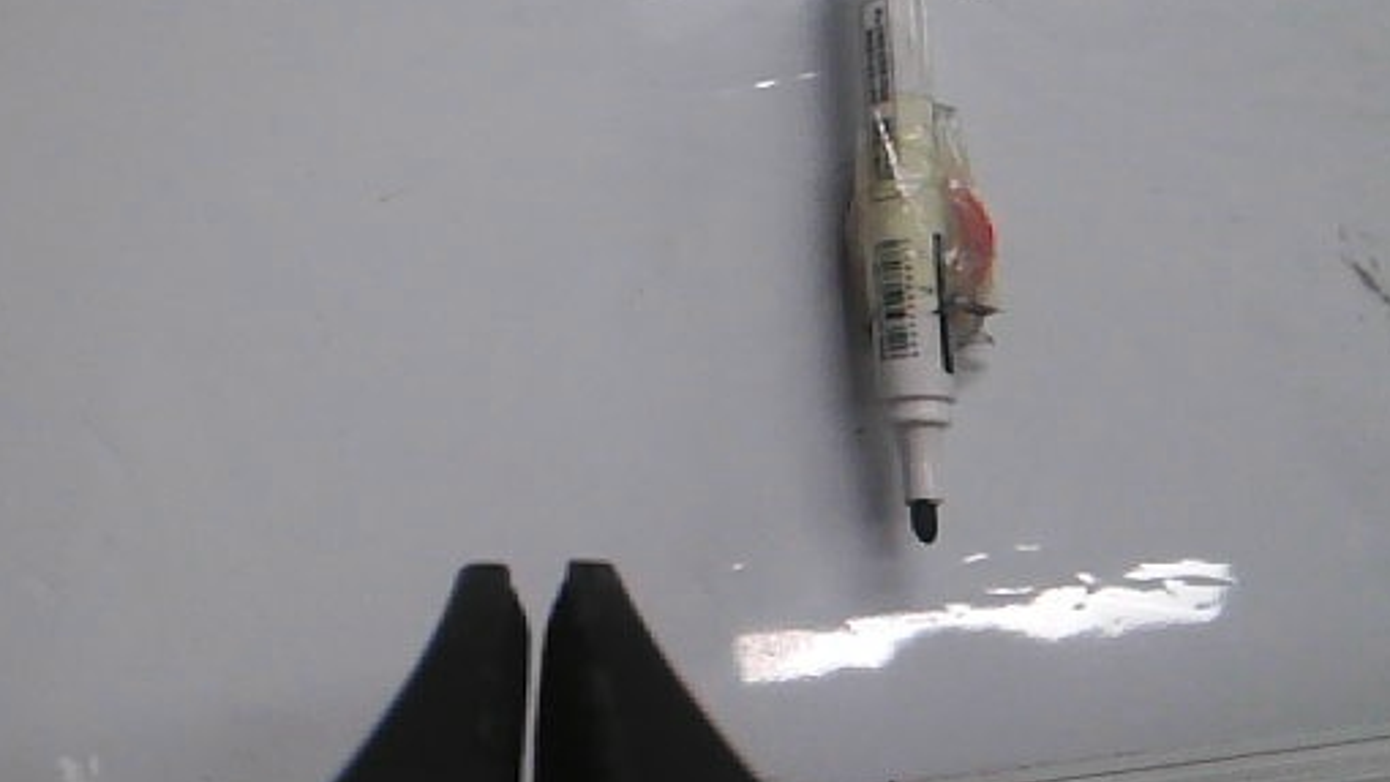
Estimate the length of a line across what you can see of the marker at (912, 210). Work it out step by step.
Actual size ≈ 1.9 cm
Edges: (853, 212), (952, 210)
Apparent size = √((952 - 853)² + (212 - 210)²) = 99 px
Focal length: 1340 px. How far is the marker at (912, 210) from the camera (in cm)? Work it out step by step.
Depth = focal length · actual size / apparent size = 1340 · 1.9 / 99 = 25.7 cm
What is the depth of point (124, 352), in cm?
28.8
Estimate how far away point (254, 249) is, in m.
0.29
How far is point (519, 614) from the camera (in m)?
0.10
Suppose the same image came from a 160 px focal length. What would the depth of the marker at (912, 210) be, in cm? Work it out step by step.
Depth = focal length · actual size / apparent size = 160 · 1.9 / 99 = 3.1 cm
